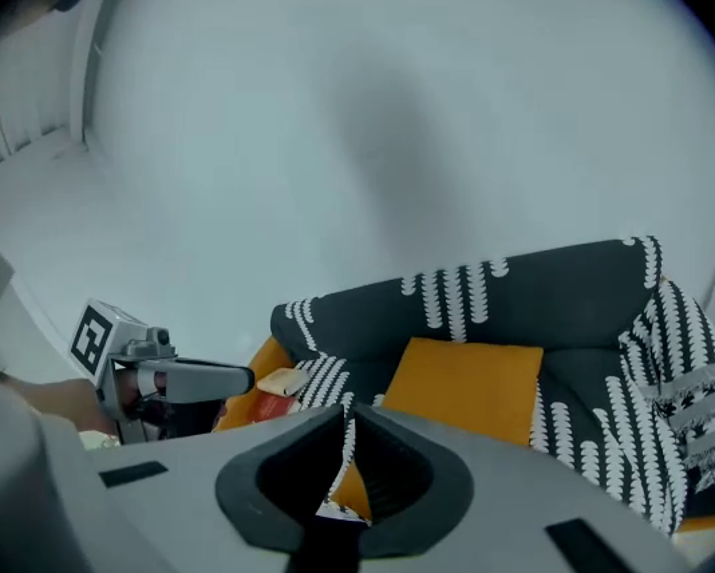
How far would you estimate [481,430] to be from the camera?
0.326 m

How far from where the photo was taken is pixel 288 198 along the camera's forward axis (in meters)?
0.612

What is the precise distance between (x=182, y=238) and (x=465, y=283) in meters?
1.393

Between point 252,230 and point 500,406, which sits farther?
point 252,230

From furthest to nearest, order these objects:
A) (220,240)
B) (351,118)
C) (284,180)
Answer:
(220,240) > (284,180) > (351,118)

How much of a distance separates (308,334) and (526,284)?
2.755 ft

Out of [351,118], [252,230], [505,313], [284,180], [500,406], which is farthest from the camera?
[252,230]

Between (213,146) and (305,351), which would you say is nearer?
(213,146)

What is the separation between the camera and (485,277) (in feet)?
1.644

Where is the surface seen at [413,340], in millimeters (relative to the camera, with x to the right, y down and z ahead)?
(180, 172, 625)

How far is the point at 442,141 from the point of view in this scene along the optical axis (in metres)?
0.401

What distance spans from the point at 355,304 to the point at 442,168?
0.504 metres

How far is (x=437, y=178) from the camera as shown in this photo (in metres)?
0.455

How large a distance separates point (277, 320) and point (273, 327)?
2.65 inches

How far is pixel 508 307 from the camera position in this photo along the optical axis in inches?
19.16

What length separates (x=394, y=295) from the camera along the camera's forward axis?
25.57 inches

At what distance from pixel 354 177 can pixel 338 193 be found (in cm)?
6.8

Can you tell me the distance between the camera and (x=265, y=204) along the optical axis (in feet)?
2.122

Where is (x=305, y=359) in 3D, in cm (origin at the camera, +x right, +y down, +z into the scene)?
(-27.0, 38.3, 99.8)

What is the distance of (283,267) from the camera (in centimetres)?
78.7

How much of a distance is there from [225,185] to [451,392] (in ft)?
3.250

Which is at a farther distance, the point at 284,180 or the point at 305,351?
the point at 305,351

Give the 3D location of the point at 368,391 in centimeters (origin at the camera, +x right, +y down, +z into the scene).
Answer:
(4.5, 37.9, 67.5)
